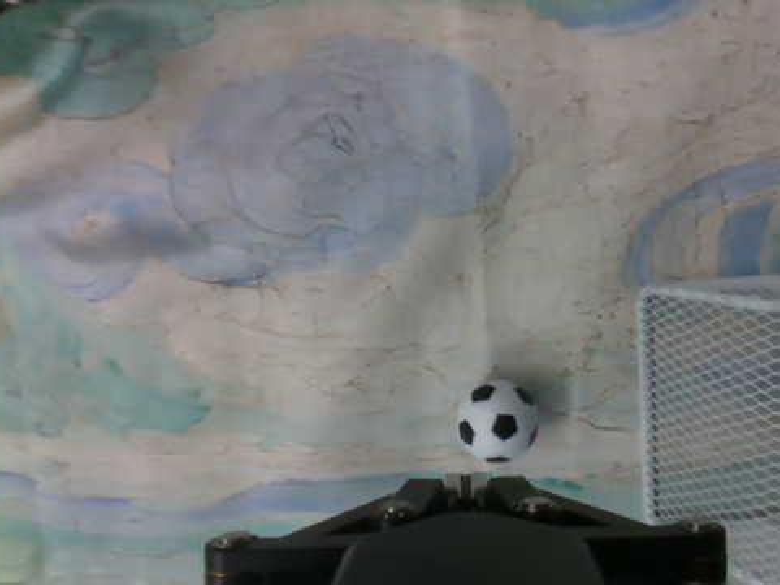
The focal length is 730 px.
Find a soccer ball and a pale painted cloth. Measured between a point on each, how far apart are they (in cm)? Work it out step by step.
Soccer ball: pixel (498, 416), depth ≈ 29.6 cm
Pale painted cloth: pixel (324, 208), depth ≈ 32.0 cm
Offset in the image plane ≈ 11.4 cm
Depth offset = 32.0 − 29.6 = 2.4 cm
Straight-line distance = √(offset in the image plane² + depth offset²) = √(11.4² + 2.4²) = 11.6 cm
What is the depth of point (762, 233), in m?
0.32
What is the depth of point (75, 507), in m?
0.34
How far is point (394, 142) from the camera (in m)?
0.32
